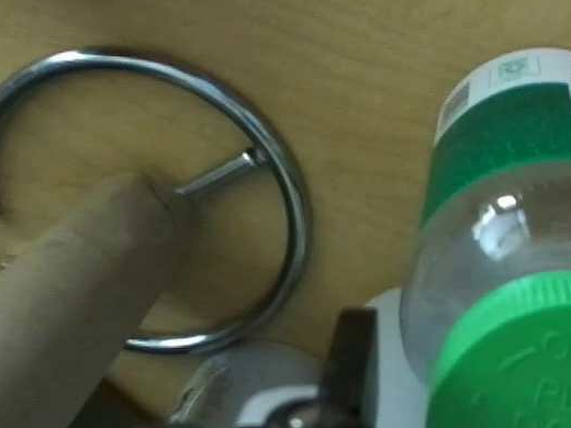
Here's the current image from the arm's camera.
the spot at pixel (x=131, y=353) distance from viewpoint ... 371 millimeters
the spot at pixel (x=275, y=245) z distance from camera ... 329 millimeters
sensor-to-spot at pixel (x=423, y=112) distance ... 294 millimeters
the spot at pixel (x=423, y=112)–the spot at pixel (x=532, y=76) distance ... 60 millimeters
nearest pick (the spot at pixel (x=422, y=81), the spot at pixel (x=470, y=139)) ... the spot at pixel (x=470, y=139)
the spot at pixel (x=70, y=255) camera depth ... 269 millimeters
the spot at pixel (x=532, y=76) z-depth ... 240 millimeters
